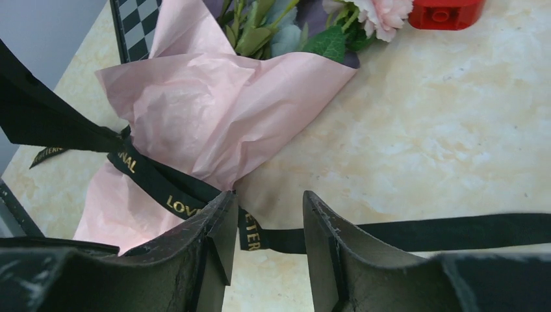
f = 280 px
For the point at [387, 234] and the point at [243, 260], whose distance to the camera is larger? The point at [243, 260].
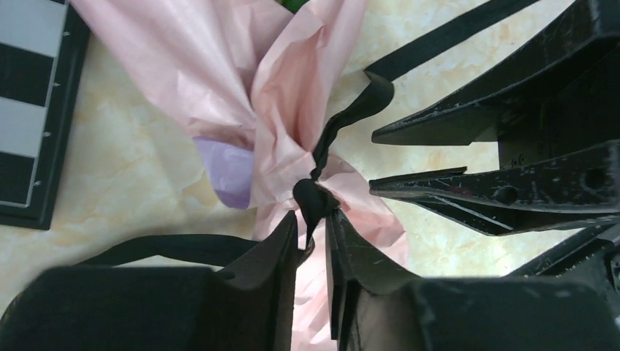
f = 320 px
For the point at [551, 270] and the point at [603, 111], whose distance to the camera is larger? The point at [551, 270].
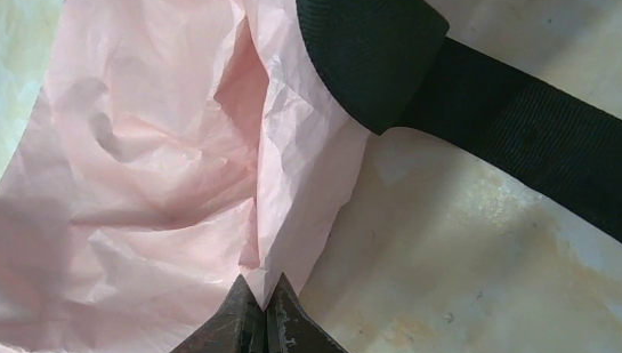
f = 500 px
For the point at [48, 155] and the point at [418, 199], whose distance to the camera is larger? The point at [48, 155].
